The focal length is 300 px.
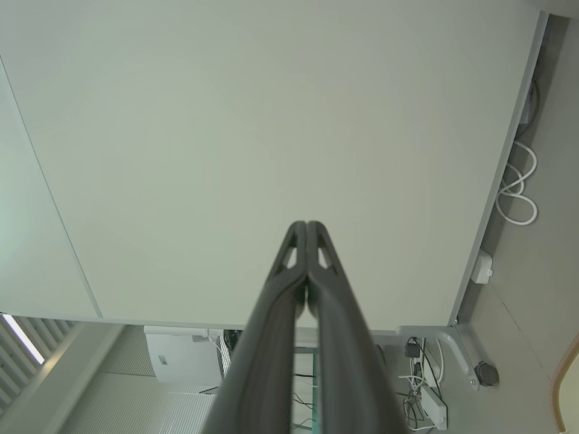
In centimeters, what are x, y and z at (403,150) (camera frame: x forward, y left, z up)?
(68.0, -27.3, 15.8)

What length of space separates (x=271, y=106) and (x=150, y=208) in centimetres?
41.4

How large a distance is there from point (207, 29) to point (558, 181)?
0.80 m

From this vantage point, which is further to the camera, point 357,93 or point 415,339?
point 415,339

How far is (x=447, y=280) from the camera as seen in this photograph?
2.806 feet

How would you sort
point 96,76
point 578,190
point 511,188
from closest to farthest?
point 578,190 → point 96,76 → point 511,188

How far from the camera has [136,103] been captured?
2.130 feet

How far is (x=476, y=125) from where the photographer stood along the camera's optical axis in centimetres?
63.7

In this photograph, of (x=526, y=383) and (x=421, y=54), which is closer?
(x=421, y=54)

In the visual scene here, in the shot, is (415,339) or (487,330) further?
(415,339)

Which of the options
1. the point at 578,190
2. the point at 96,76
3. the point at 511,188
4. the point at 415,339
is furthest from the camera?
the point at 415,339

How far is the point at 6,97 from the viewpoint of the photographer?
648 mm

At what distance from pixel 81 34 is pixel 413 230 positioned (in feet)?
2.86

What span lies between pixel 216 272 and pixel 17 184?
54.5cm

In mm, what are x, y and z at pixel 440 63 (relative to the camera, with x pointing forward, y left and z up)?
(586, -318, 324)

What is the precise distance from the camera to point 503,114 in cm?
61.9

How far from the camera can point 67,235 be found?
0.83 meters

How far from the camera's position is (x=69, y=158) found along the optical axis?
0.72 metres

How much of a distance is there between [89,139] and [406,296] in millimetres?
951

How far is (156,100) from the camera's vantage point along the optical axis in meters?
0.65

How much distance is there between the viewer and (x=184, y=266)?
0.89 m

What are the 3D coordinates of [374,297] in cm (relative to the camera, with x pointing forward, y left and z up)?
(90.9, -26.7, -25.3)

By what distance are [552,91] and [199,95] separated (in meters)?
0.79
